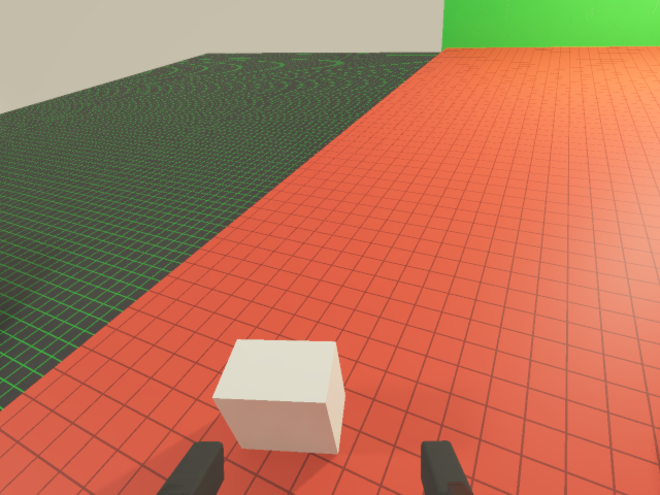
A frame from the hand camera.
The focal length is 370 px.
Prompt: Find: distance between gripper tips and the block at pixel column 283, row 395. Tell me briefly.
Response: approx 0.035 m

Prompt: Point column 243, row 390 — how far ahead of the fingertips along the approach axis? Answer in a sentence.
Response: That'd be 0.032 m.

Prompt: to reach point column 449, row 264 the gripper should move how much each direction in its frame
Tell me briefly.
Response: 0.080 m to the right, 0.047 m up and 0.152 m forward.

Prompt: how much do we shift the wrist sideways to center the fingers on point column 243, row 390
Tell me briefly.
Response: Should be 0.035 m to the left.

